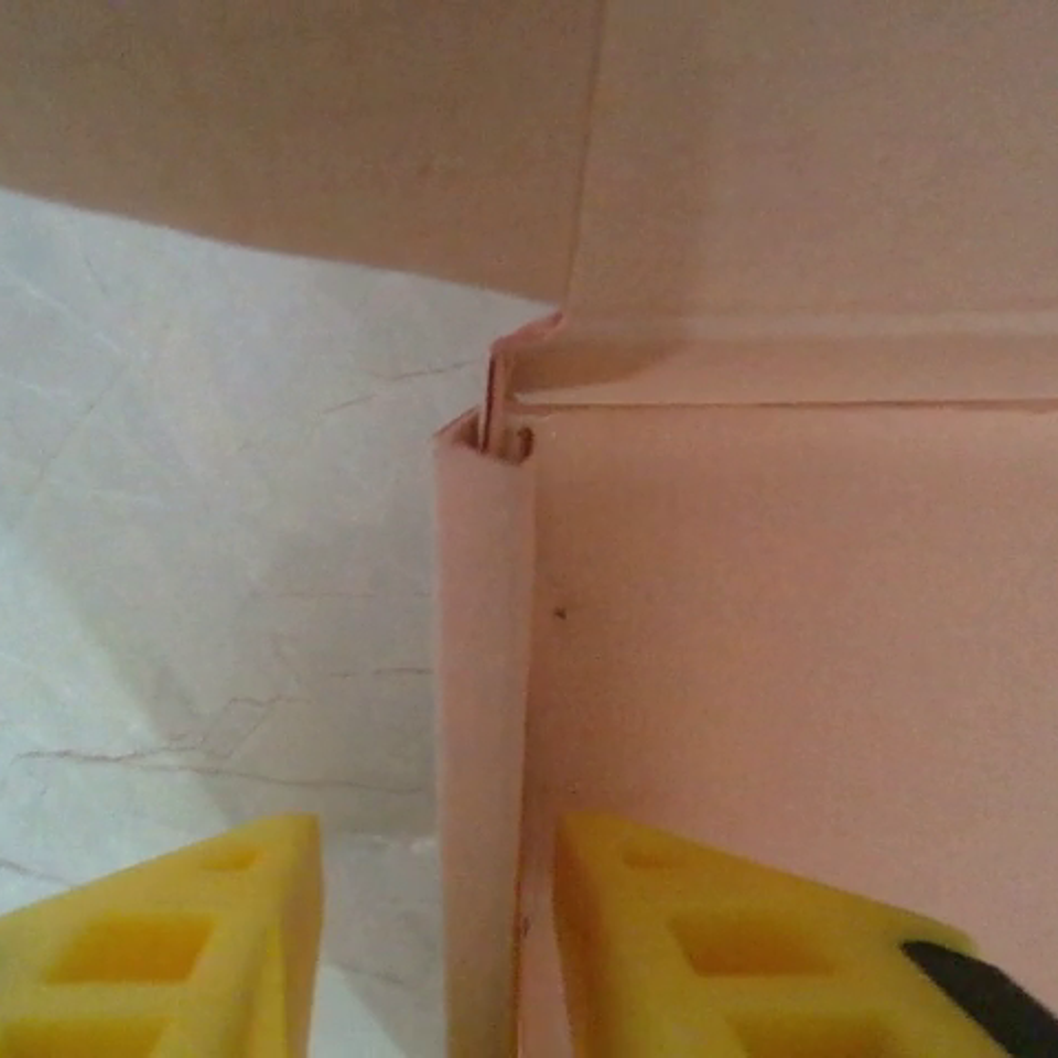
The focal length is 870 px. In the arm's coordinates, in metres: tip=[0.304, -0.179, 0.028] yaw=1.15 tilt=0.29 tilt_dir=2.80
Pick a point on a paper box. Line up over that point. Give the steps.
Paper box: at (792, 508)
Going straight down, the gripper lands at: (439, 813)
Error right in the picture ≈ 0.039 m
Error up in the picture ≈ 0.037 m
Picture right, in the arm's axes = (cos(yaw), sin(yaw)) = (cos(1.15), sin(1.15)) = (0.408, 0.913)
Picture up, in the arm's axes = (-sin(yaw), cos(yaw)) = (-0.913, 0.408)
Move = error right × picture right + error up × picture up = 0.039 × (0.408, 0.913) + 0.037 × (-0.913, 0.408) = (-0.018, 0.051) m
Target = tip + move = (0.304, -0.179) + (-0.018, 0.051) = (0.286, -0.128) m
Length of the move = √((-0.018)² + 0.051²) = 0.054 m
Lined up already (within 0.02 m)? 0.054 ≥ 0.02, so no
